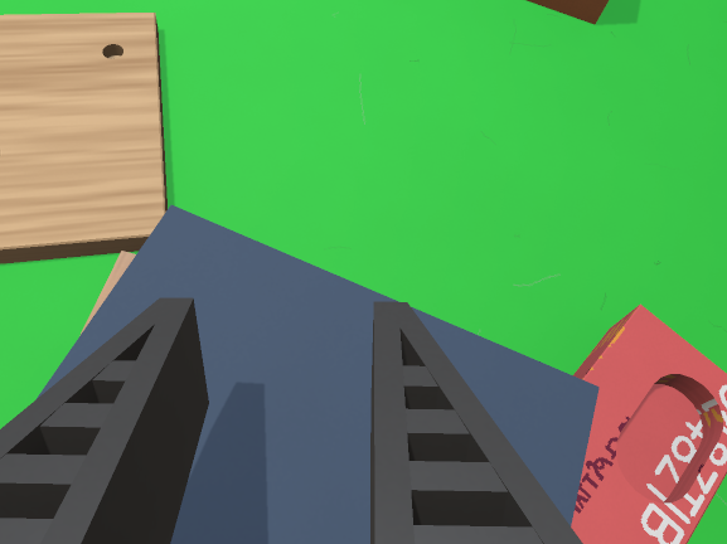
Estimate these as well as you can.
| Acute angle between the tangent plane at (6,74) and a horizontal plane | 0 deg |
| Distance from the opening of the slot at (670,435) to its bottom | 1cm |
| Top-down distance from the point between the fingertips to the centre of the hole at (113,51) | 16cm |
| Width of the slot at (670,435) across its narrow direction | 2cm |
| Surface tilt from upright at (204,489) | 90 deg |
